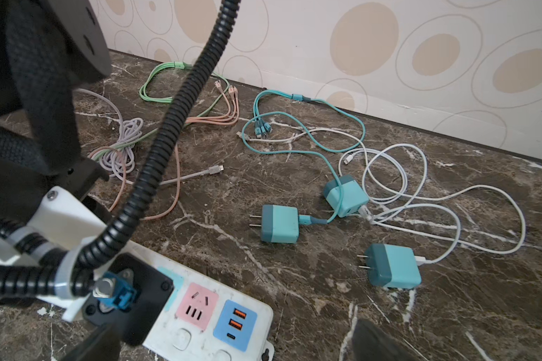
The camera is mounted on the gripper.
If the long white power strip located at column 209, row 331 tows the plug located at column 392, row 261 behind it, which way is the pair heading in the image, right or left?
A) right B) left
B) left
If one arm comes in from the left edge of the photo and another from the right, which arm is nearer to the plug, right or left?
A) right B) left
A) right
